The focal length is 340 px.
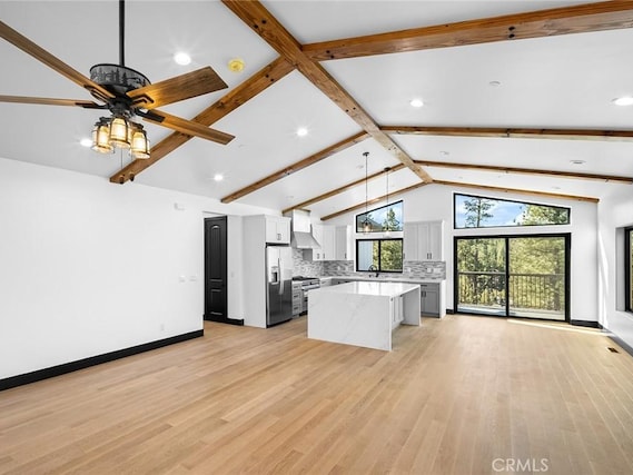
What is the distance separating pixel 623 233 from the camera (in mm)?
5901

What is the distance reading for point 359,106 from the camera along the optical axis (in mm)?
4091

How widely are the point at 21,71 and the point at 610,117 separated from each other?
512cm

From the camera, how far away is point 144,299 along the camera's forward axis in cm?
516

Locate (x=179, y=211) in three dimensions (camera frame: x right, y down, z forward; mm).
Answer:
(-2351, -439, 5808)

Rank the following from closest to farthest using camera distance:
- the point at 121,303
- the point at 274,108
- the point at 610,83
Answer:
the point at 610,83, the point at 274,108, the point at 121,303

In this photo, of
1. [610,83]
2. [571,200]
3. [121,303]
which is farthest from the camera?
[571,200]

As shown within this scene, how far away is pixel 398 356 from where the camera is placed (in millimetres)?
4987

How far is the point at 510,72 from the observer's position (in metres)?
2.92

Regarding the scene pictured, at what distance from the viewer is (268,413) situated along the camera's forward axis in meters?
3.21

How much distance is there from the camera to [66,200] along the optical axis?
13.9 feet

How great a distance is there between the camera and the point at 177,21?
246 centimetres

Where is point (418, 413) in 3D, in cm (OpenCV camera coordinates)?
(95, 165, 328)

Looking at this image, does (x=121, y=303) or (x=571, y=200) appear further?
(x=571, y=200)

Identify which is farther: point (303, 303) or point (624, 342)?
point (303, 303)

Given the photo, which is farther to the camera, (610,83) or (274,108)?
(274,108)

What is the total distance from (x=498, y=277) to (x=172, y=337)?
6.94m

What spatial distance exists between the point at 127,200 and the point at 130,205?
80 mm

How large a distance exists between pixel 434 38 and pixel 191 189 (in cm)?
457

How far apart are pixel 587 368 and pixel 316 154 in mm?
4782

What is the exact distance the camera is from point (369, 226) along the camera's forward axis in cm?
951

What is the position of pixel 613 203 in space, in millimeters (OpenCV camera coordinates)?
(5002, -583, 6040)

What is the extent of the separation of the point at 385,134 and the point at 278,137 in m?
1.54
